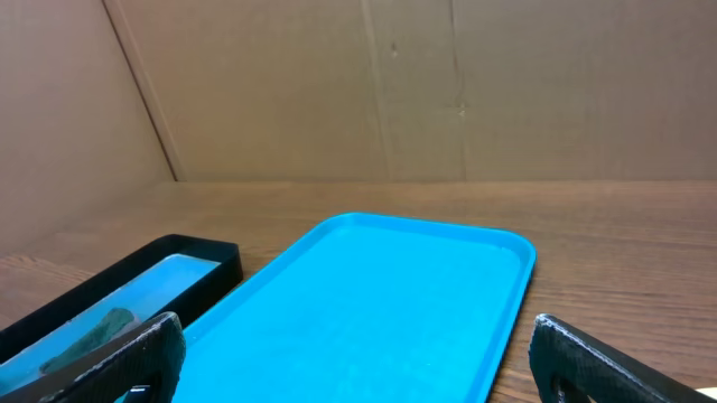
Q: What is the depth value of the spot at (43,367)? (Unit: centimetres) Answer in a sentence.
A: From where the picture was taken, the spot at (43,367) is about 39.0 cm away.
Q: The spot at (575,216) and the spot at (54,284): which of them is farther from the lens? Answer in a sentence.
A: Of the spot at (575,216) and the spot at (54,284), the camera is farther from the spot at (54,284).
Q: Depth of the spot at (355,58) from the viewer? (Unit: centimetres) Answer in a sentence.
A: The camera sees the spot at (355,58) at a depth of 61.9 cm.
Q: What's the camera's distance to the spot at (440,325)? (Unit: centimetres) Answer in a sentence.
A: From the viewpoint of this photo, the spot at (440,325) is 33.4 cm away.
